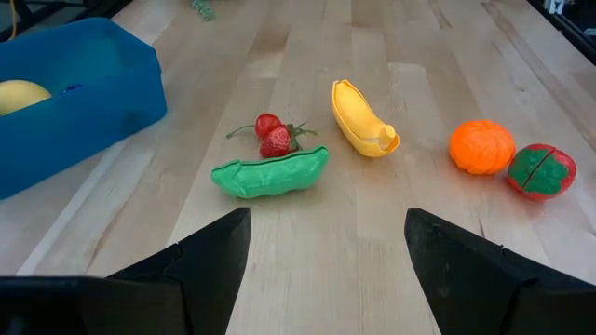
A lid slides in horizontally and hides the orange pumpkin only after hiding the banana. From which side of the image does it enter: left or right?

left

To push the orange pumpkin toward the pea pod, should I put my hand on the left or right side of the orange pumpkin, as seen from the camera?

right

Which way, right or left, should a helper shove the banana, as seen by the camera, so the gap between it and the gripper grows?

right

